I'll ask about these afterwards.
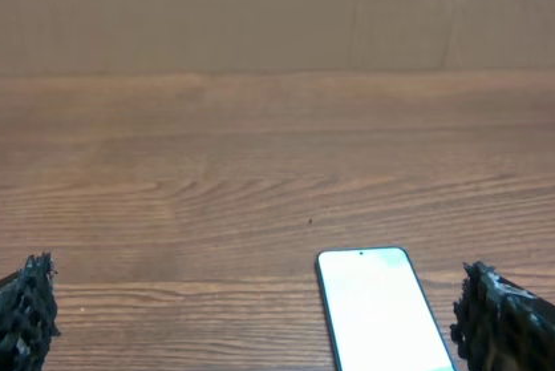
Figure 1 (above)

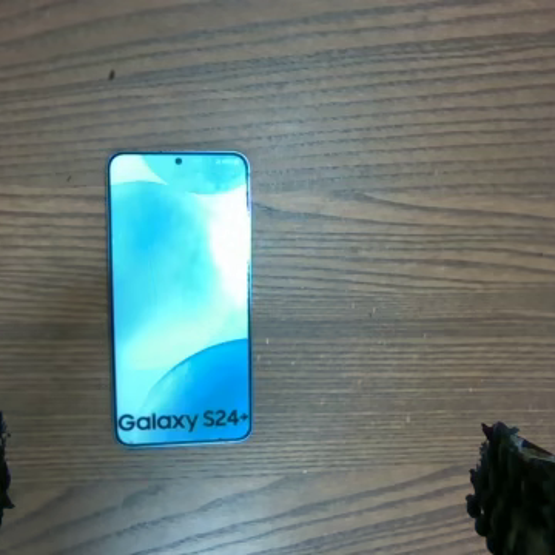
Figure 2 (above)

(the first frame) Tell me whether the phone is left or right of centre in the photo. right
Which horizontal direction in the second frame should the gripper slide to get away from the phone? right
